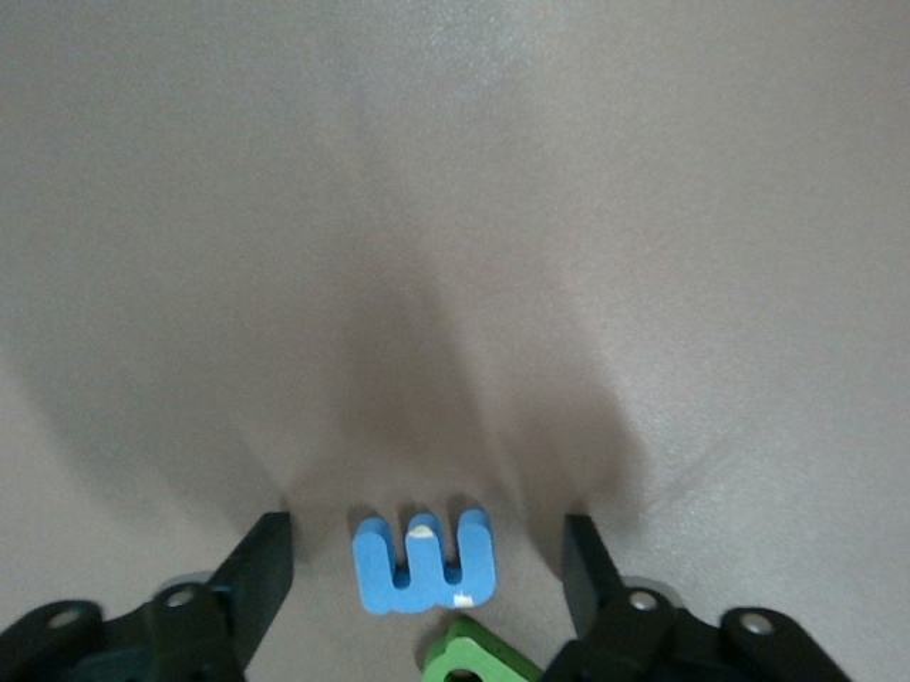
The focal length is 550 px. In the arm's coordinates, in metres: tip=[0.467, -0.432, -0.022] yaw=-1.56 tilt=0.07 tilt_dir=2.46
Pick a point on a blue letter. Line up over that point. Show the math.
Blue letter: pixel (423, 564)
Where the gripper would land: (424, 555)
Error right in the image ≈ 0.002 m
Error up in the image ≈ 0.009 m
Image right, in the arm's axes = (cos(yaw), sin(yaw)) = (cos(-1.56), sin(-1.56)) = (0.011, -1.000)
Image up, in the arm's axes = (-sin(yaw), cos(yaw)) = (1.000, 0.011)
Move = error right × image right + error up × image up = 0.002 × (0.011, -1.000) + 0.009 × (1.000, 0.011) = (0.009, -0.002) m
Goal = tip + move = (0.467, -0.432) + (0.009, -0.002) = (0.476, -0.434) m
Distance to move = √(0.009² + (-0.002)²) = 0.009 m
Lined up before the move (within 0.02 m)? 0.009 < 0.02, so yes
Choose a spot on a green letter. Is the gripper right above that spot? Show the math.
Green letter: pixel (477, 661)
Where the gripper would land: (424, 555)
Error right in the image ≈ 0.016 m
Error up in the image ≈ -0.019 m
Image right, in the arm's axes = (cos(yaw), sin(yaw)) = (cos(-1.56), sin(-1.56)) = (0.011, -1.000)
Image up, in the arm's axes = (-sin(yaw), cos(yaw)) = (1.000, 0.011)
Move = error right × image right + error up × image up = 0.016 × (0.011, -1.000) + (-0.019) × (1.000, 0.011) = (-0.019, -0.016) m
Goal = tip + move = (0.467, -0.432) + (-0.019, -0.016) = (0.448, -0.448) m
Distance to move = √((-0.019)² + (-0.016)²) = 0.025 m
Lined up (within 0.02 m)? 0.025 ≥ 0.02, so no
